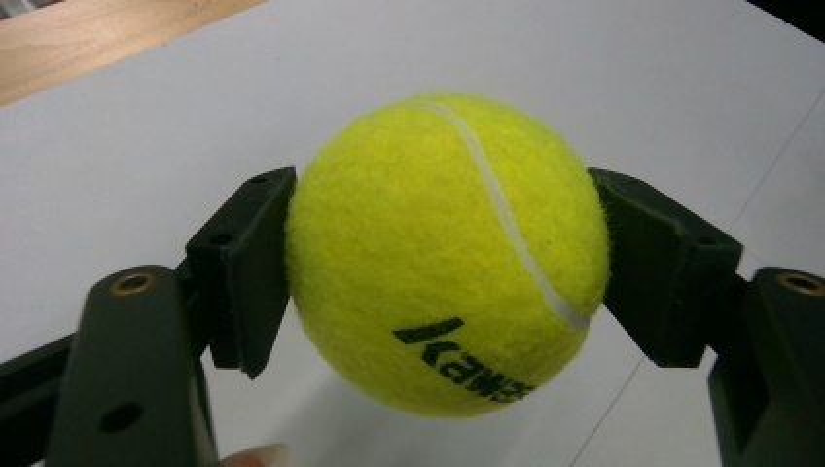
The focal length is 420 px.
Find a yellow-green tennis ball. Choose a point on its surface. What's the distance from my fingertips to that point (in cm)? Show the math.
Where the fingertips would meet: pixel (431, 215), depth: about 10.8 cm
Yellow-green tennis ball: pixel (448, 230), depth: about 7.3 cm
Ahead = object depth - fingertip depth = 7.3 - 10.8 = -3.5 cm
Right of the fingertips: about 0.1 cm
Down from the fingertips: about 0.4 cm
Straight-line distance = sqrt(ahead^2 + right^2 + down^2) = sqrt((-3.5)^2 + 0.1^2 + 0.4^2) = 3.5 cm
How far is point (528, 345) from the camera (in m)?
0.08
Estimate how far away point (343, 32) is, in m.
0.27
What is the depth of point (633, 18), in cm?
32.3
